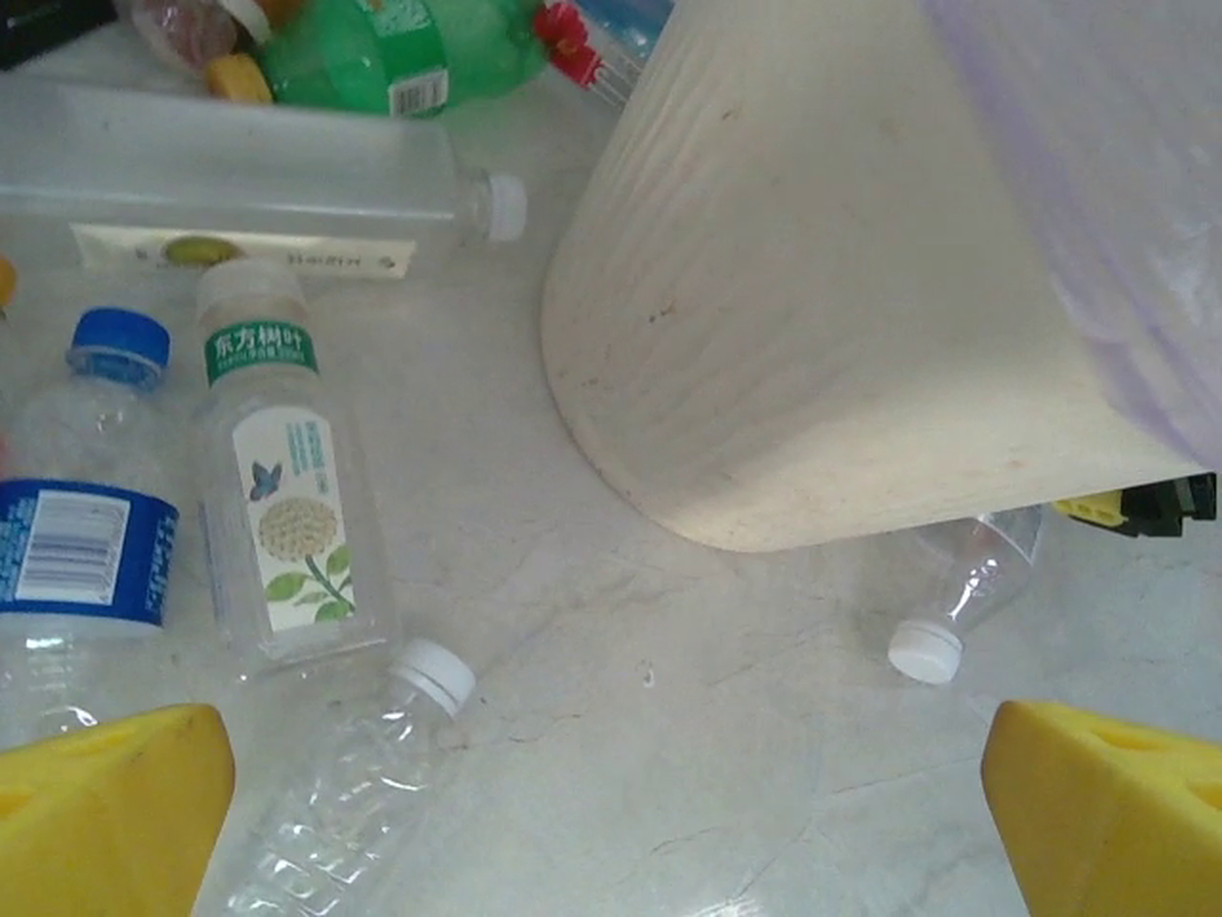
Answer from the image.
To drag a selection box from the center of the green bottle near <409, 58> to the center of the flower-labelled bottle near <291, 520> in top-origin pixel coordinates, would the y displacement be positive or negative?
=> positive
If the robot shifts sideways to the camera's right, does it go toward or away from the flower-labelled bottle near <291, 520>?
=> away from
